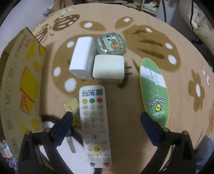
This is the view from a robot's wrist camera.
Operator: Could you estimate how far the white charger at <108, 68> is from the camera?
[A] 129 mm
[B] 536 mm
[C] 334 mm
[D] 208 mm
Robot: A
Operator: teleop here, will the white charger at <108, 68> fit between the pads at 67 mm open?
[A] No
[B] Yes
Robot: B
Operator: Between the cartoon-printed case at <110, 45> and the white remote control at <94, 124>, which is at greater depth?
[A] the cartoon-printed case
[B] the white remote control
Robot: A
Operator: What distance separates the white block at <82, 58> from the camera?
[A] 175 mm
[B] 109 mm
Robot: B
